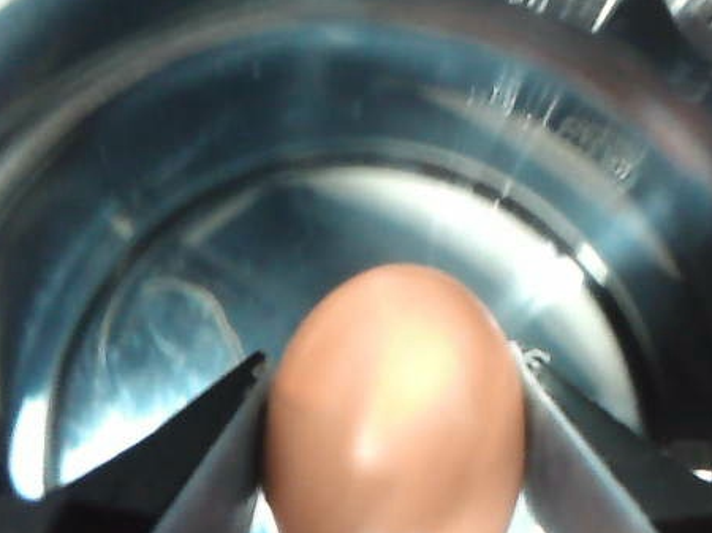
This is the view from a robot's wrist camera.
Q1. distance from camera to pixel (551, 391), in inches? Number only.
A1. 4.5

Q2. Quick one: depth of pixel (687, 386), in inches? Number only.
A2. 6.0

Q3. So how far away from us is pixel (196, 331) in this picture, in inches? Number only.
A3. 6.8

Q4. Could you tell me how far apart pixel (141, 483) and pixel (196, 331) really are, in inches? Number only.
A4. 3.5

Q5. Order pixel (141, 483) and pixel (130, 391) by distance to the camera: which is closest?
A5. pixel (141, 483)

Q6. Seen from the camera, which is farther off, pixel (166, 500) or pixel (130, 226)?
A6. pixel (130, 226)

